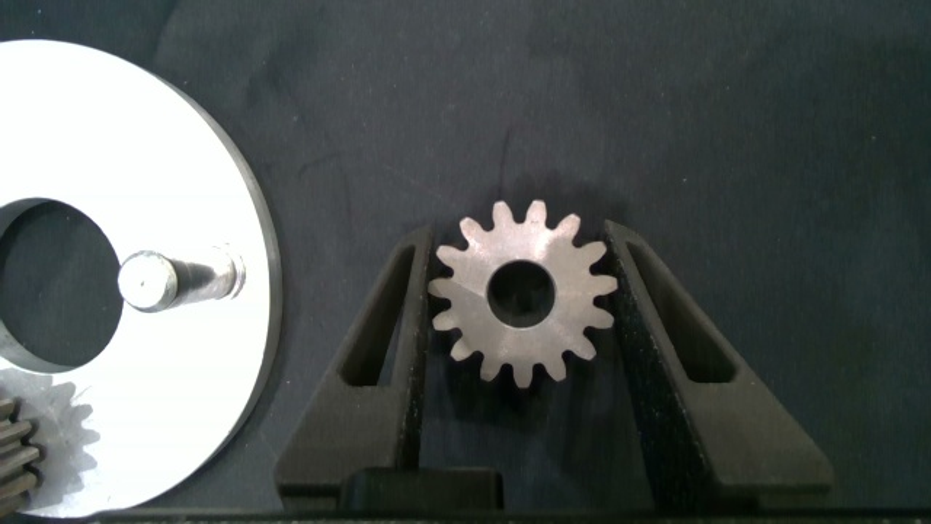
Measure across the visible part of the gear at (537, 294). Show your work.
Actual span ≈ 3.9 cm
Opposite edges: (441, 298), (611, 291)
Span in the image = √((611 − 441)² + (298 − 291)²) = 170 px
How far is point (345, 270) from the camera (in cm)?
13.4
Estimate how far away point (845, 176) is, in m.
0.118
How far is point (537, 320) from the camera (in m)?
0.117
